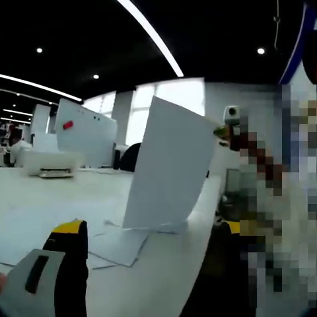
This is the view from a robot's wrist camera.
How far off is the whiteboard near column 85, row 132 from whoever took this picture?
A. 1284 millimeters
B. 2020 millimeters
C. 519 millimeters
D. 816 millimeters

A

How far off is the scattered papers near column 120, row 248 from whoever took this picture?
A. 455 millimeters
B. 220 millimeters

B

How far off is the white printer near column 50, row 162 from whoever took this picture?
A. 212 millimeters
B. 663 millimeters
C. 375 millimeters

B

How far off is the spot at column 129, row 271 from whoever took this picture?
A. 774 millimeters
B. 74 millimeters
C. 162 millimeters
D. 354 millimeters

C

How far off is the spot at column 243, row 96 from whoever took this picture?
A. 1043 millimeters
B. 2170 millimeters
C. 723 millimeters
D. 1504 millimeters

B

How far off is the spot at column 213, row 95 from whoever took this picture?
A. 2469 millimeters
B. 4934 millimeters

A

